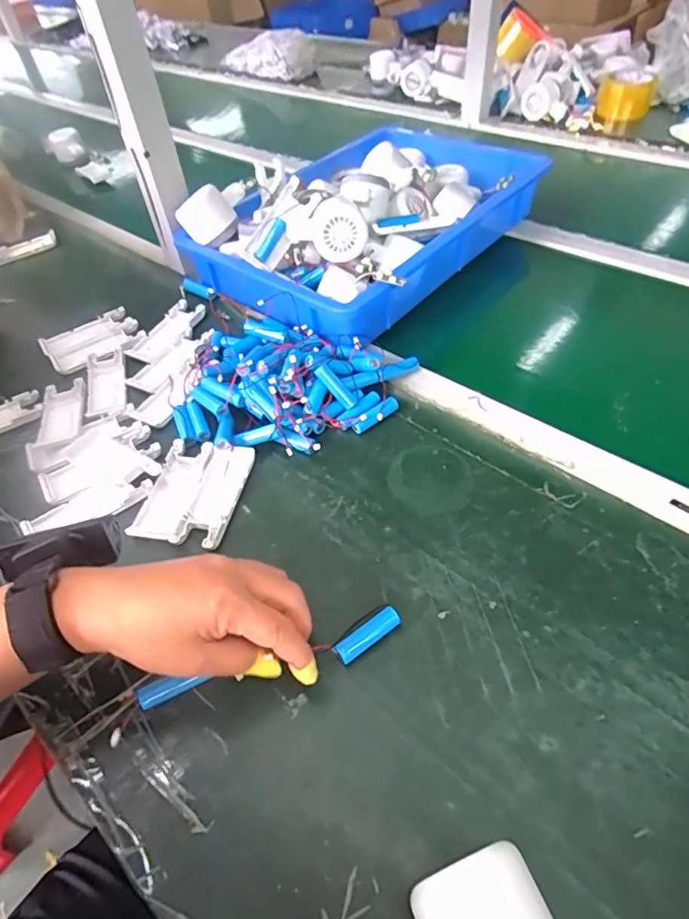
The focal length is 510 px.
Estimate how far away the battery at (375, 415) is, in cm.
49.3
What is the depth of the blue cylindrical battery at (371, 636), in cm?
35.7
